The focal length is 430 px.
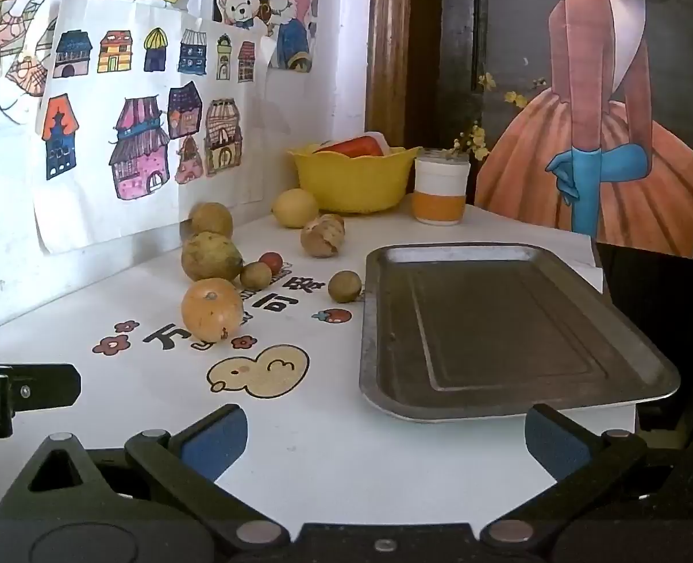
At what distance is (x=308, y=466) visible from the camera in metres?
0.195

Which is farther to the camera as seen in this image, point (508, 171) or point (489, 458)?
point (508, 171)

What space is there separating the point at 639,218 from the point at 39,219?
3.642 feet

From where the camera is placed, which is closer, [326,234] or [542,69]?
[326,234]

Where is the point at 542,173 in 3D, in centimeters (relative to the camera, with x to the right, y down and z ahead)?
(44.0, -25.2, 88.7)

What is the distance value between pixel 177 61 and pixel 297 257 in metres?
0.276

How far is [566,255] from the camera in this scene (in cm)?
51.1

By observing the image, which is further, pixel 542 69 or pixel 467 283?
pixel 542 69

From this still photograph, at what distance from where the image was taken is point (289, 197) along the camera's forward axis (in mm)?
580

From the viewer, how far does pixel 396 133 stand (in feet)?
2.471

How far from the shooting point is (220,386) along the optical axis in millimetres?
254

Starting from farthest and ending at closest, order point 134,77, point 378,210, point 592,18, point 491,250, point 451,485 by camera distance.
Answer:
point 592,18, point 378,210, point 491,250, point 134,77, point 451,485

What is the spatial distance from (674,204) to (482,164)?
491 millimetres

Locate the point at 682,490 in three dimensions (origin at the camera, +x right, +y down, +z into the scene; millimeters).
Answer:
(57, 36, 50)

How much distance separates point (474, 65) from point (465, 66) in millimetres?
22

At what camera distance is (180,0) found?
40.7 cm

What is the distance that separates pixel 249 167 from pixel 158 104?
0.200 meters

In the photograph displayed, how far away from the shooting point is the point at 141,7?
0.356 metres

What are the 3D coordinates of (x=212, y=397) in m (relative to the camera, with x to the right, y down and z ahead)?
(-0.081, 0.068, 0.243)

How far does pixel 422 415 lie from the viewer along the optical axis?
0.678ft

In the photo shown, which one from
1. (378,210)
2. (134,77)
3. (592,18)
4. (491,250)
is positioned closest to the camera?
(134,77)

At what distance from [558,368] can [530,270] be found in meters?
0.191

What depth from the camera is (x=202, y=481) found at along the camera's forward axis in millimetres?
68
